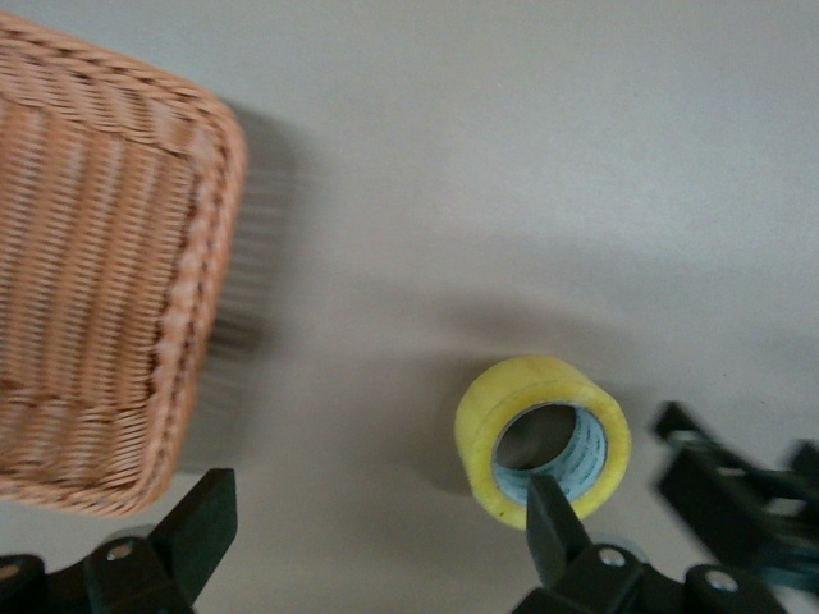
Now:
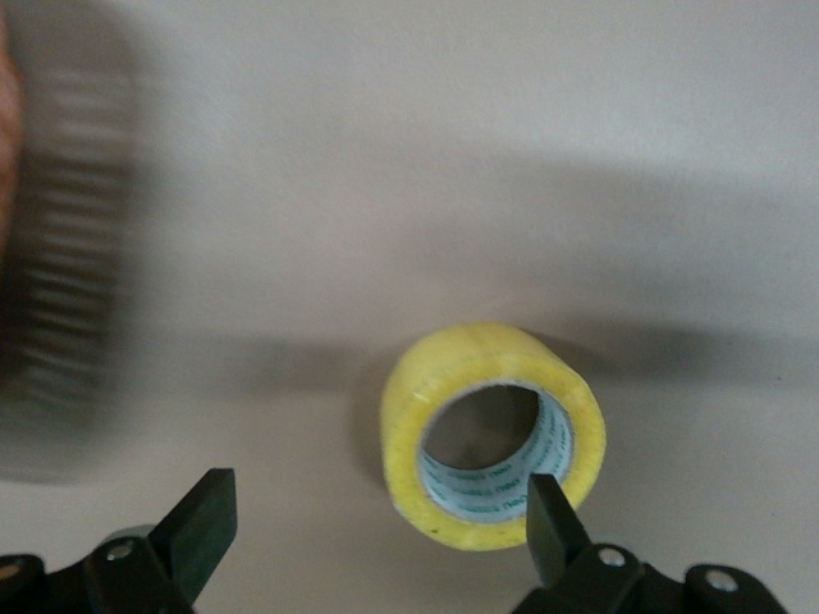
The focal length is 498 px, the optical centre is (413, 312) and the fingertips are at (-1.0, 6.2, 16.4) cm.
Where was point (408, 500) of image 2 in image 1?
[483, 490]
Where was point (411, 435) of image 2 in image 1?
[489, 440]
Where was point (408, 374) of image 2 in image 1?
[482, 395]
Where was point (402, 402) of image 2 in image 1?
[481, 416]
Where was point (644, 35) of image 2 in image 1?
[663, 146]
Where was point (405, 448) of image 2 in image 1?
[483, 450]
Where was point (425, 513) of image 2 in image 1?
[495, 500]
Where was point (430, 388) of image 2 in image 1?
[501, 406]
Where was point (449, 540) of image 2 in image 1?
[511, 521]
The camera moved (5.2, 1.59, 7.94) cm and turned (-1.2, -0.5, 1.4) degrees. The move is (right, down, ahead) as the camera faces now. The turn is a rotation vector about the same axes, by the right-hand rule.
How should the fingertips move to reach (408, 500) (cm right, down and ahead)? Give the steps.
In image 1: (483, 490)
Lens distortion: small
With the camera's turn undone = (483, 490) rotated by (1.2, 0.5, -1.4) degrees = (491, 477)
Disparity in x = 491 - 408 = 83 px
Pixels from centre = 491 - 413 = 78 px
Depth = (focal length · move right - pixels from centre · move ahead) / disparity = (498 · 5.2 - 78 · 7.94) / 83 = (2589.6 - 619.32) / 83 = 1970.28 / 83 = 23.7 cm
Right of the camera = (x - centre x) · depth / focal length = (408 - 413) · 23.7 / 498 = -0.2 cm
Down from the camera = (y - centre y) · depth / focal length = (500 - 312) · 23.7 / 498 = 8.9 cm
From the fingertips = (right, down, depth) - fingertips = (-0.2, 8.9, 23.7) - (-1.0, 6.2, 16.4) = (0.8, 2.7, 7.3) cm
Would the fingertips close on that exact spot? no
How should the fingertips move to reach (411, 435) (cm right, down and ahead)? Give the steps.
In image 1: (489, 440)
Lens distortion: small
With the camera's turn undone = (489, 440) rotated by (1.2, 0.5, -1.4) degrees = (496, 427)
Disparity in x = 496 - 411 = 85 px
Pixels from centre = 496 - 413 = 83 px
Depth = (focal length · move right - pixels from centre · move ahead) / disparity = (498 · 5.2 - 83 · 7.94) / 85 = (2589.6 - 659.02) / 85 = 1930.58 / 85 = 22.7 cm
Right of the camera = (x - centre x) · depth / focal length = (411 - 413) · 22.7 / 498 = -0.1 cm
Down from the camera = (y - centre y) · depth / focal length = (435 - 312) · 22.7 / 498 = 5.6 cm
From the fingertips = (right, down, depth) - fingertips = (-0.1, 5.6, 22.7) - (-1.0, 6.2, 16.4) = (0.9, -0.6, 6.3) cm
Would the fingertips close on that exact spot? no
